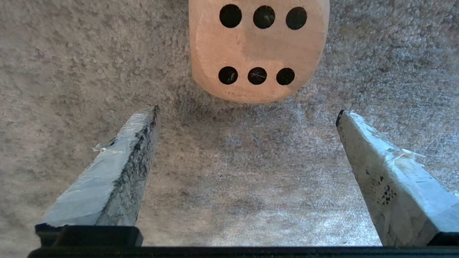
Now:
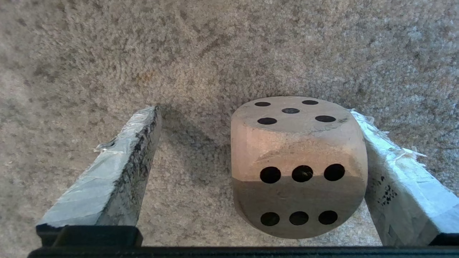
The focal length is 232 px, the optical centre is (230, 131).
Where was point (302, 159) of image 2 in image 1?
[266, 1]
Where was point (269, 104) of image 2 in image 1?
out of view
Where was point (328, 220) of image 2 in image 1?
[285, 80]
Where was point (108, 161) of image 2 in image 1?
on the gripper
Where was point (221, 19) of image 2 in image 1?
out of view
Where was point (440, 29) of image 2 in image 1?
out of view
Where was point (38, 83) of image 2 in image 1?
out of view
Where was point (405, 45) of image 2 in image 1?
out of view
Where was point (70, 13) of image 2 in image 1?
out of view
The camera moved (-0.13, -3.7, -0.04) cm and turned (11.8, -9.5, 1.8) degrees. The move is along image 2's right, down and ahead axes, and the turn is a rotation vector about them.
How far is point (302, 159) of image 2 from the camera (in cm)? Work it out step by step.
In image 1: (266, 1)
Lens distortion: small
Without the rotation = (266, 1) rotated by (-11.8, 9.5, -1.8) degrees = (299, 53)
Parallax in y = 53 − 159 = -106 px
Pixels from centre = 53 − 131 = -78 px
Depth = (focal length × move down − pixels from centre × move ahead) ÷ parallax = (232 × (-3.7) − (-78) × (-0.04)) ÷ (-106) = (-858.4 − 3.12) ÷ (-106) = -861.52 ÷ (-106) = 8.1 cm
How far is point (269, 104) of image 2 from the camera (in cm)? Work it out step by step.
In image 1: out of view, so can't triangulate
Estimated depth ≈ 11.6 cm
